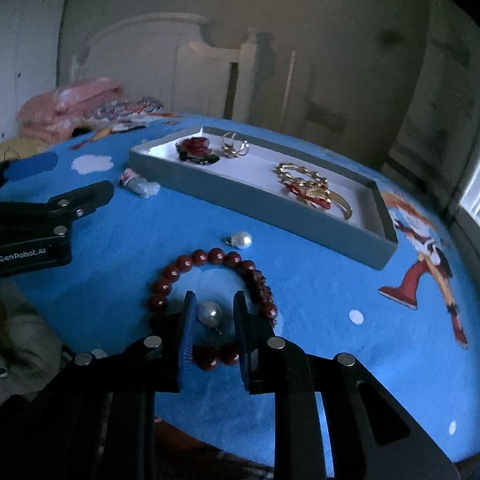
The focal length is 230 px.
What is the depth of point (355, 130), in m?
0.752
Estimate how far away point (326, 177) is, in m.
0.302
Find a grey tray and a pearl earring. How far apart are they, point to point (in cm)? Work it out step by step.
Grey tray: pixel (250, 207), depth ≈ 20.3 cm
Pearl earring: pixel (210, 313), depth ≈ 12.2 cm
Offset across the image ≈ 8.0 cm
Depth offset = 20.3 - 12.2 = 8.1 cm
Distance = sqrt(offset across the image^2 + depth offset^2) = sqrt(8.0^2 + 8.1^2) = 11.4 cm
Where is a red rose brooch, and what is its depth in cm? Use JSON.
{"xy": [197, 145], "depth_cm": 29.7}
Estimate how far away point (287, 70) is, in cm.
73.6
